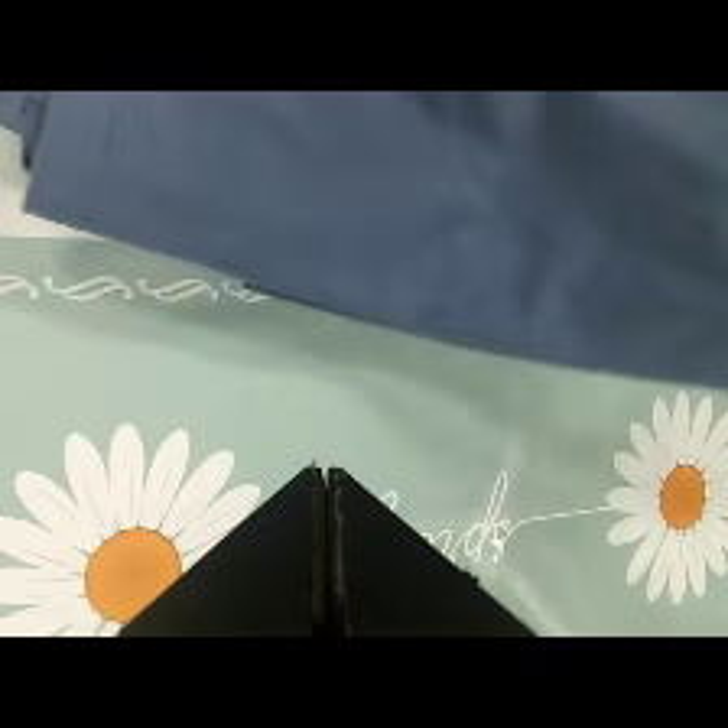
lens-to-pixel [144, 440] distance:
0.307 m
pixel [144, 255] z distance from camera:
0.305 m
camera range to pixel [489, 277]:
0.381 m
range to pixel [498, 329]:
0.384 m
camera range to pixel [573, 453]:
0.407 m
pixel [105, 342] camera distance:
0.299 m
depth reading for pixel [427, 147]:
0.361 m
